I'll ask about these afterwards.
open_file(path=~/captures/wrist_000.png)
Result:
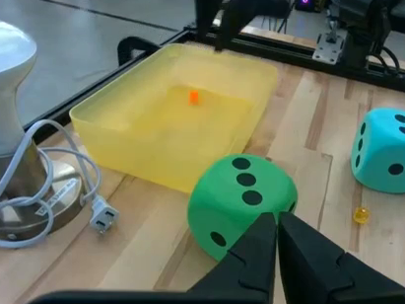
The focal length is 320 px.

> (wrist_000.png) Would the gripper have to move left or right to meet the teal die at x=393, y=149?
right
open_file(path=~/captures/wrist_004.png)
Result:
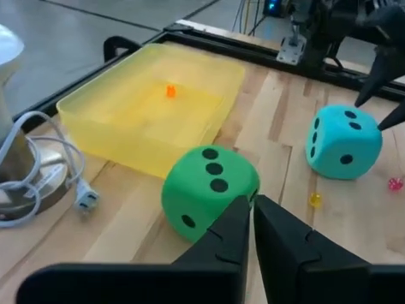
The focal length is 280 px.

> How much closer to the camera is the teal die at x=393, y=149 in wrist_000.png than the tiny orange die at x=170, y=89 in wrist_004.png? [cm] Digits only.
13.8
